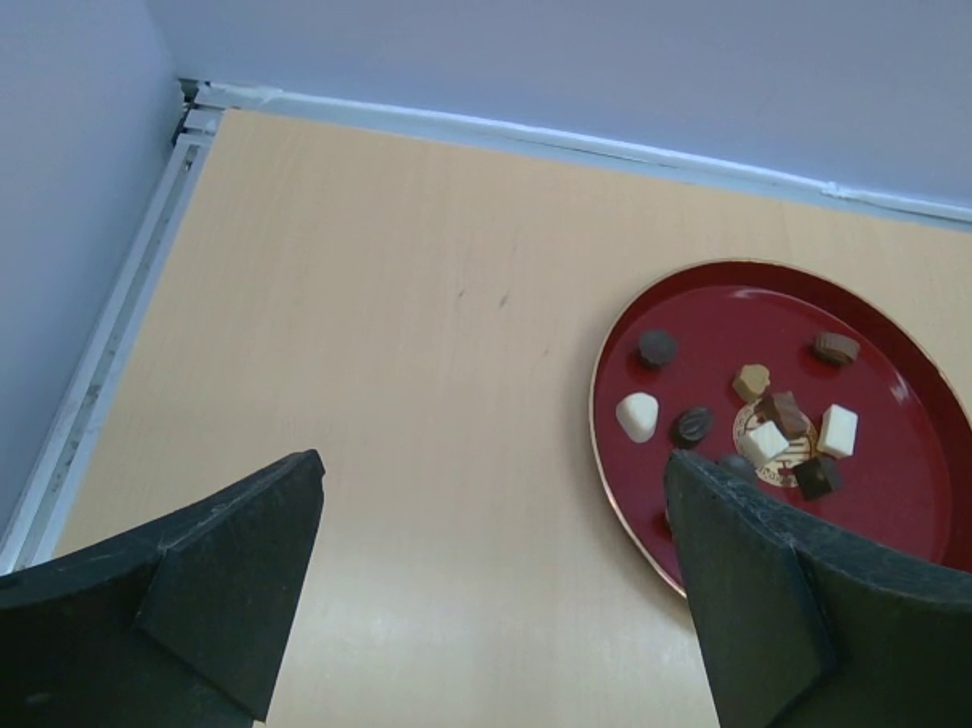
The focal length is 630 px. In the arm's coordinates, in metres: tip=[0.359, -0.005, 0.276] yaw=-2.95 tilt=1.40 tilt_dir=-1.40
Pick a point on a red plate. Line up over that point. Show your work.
Red plate: at (915, 496)
Spot straight below the gripper: (445, 630)
Offset right in the image ≈ 0.343 m
Offset up in the image ≈ 0.099 m
Image right, in the arm's axes = (cos(yaw), sin(yaw)) = (cos(-2.95), sin(-2.95)) = (-0.982, -0.190)
Image up, in the arm's axes = (-sin(yaw), cos(yaw)) = (0.190, -0.982)
Move = offset right * image right + offset up * image up = 0.343 * (-0.982, -0.190) + 0.099 * (0.190, -0.982) = (-0.318, -0.162) m
Target = tip + move = (0.359, -0.005) + (-0.318, -0.162) = (0.041, -0.167) m
Distance to move = sqrt((-0.318)^2 + (-0.162)^2) = 0.357 m
Lined up before the move (within 0.02 m)? 0.357 >= 0.02, so no
